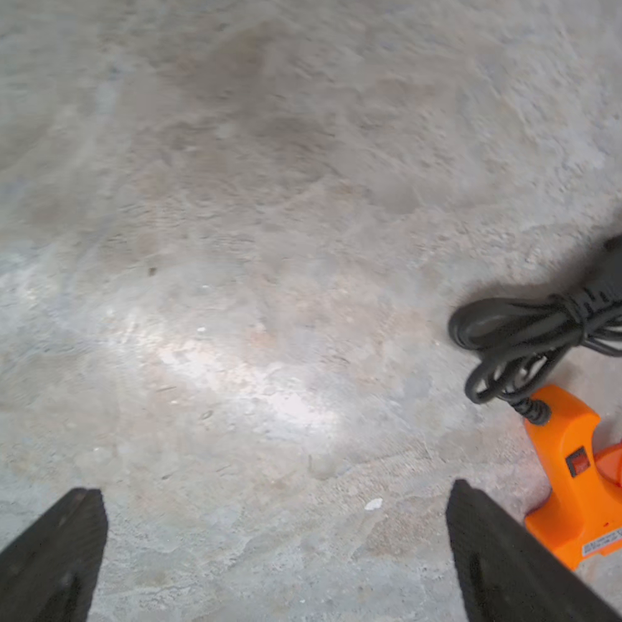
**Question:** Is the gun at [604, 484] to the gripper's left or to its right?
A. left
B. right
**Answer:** B

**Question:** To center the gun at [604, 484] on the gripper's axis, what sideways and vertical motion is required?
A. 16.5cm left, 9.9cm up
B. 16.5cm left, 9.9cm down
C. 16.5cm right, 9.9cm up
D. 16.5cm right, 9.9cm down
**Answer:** D

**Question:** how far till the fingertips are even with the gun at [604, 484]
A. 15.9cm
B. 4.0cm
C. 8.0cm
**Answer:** C

